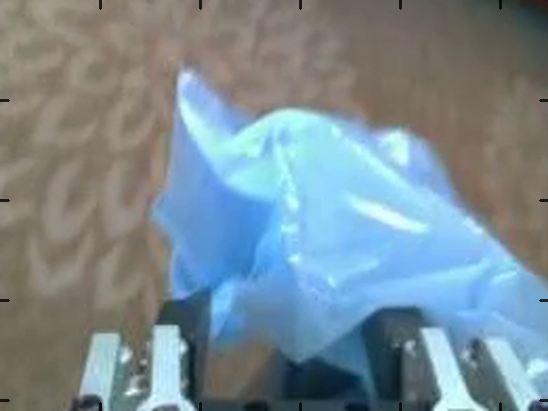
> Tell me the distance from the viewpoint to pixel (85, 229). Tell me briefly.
Its depth is about 52.0 cm.
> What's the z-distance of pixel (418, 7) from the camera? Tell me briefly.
The camera is 88.4 cm from pixel (418, 7).
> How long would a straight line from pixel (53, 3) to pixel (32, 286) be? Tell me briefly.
approx 21.1 cm
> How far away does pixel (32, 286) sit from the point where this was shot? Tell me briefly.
Roughly 48.2 cm.
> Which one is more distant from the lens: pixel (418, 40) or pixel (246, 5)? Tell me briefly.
Pixel (418, 40) lies farther out.
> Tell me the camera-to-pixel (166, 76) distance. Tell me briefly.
About 62.4 cm.
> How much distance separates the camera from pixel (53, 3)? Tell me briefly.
Maybe 59.3 cm.
